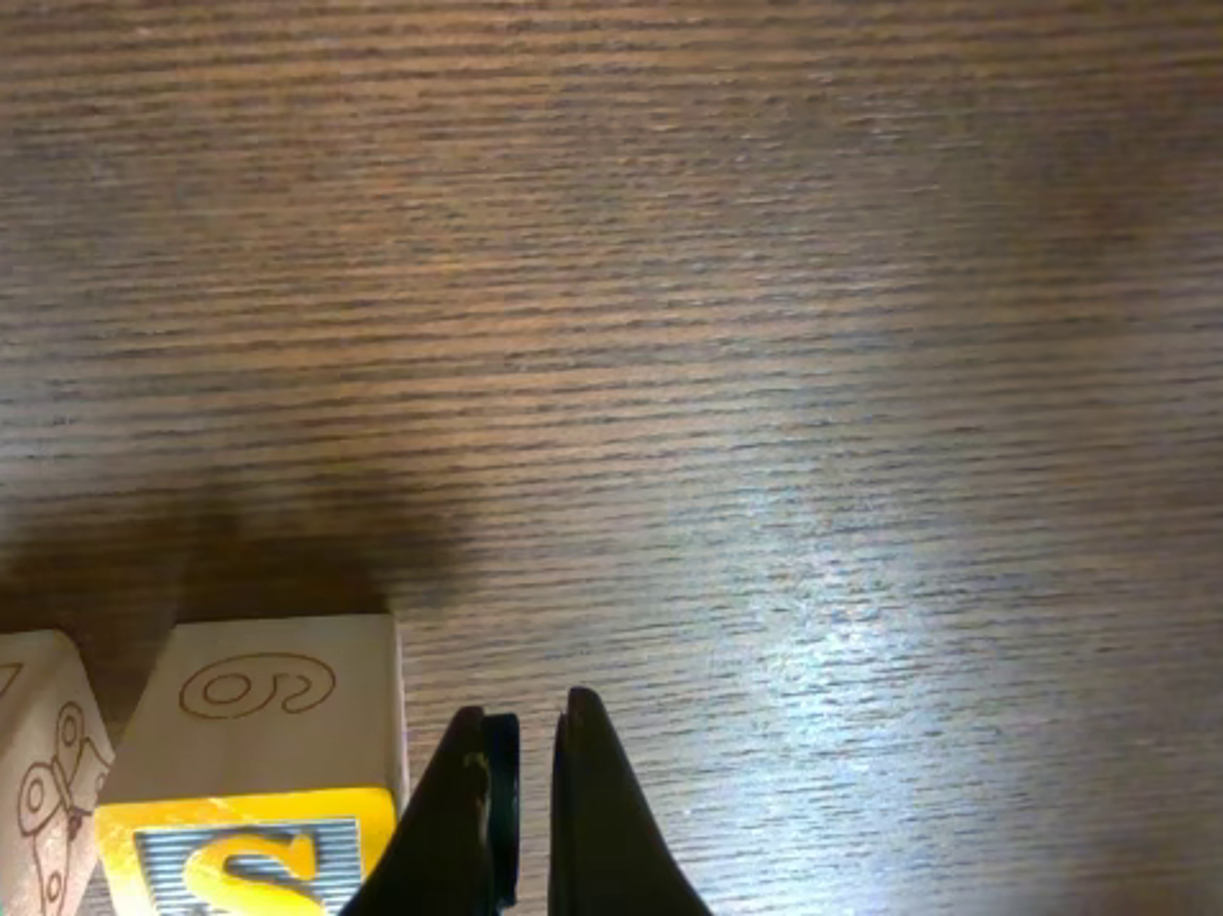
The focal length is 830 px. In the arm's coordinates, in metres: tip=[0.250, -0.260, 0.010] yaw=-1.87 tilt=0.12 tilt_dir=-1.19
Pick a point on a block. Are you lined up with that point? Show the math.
Block: at (252, 799)
Where the gripper would land: (484, 645)
Gap right in the picture ≈ -0.025 m
Gap up in the picture ≈ 0.004 m
Picture right, in the arm's axes = (cos(yaw), sin(yaw)) = (cos(-1.87), sin(-1.87)) = (-0.295, -0.956)
Picture up, in the arm's axes = (-sin(yaw), cos(yaw)) = (0.956, -0.295)
Move = gap right · picture right + gap up · picture up = -0.025 · (-0.295, -0.956) + 0.004 · (0.956, -0.295) = (0.011, 0.023) m
Goal = tip + move = (0.250, -0.260) + (0.011, 0.023) = (0.261, -0.237) m
Length of the move = √(0.011² + 0.023²) = 0.025 m
Lined up (within 0.02 m)? 0.025 ≥ 0.02, so no
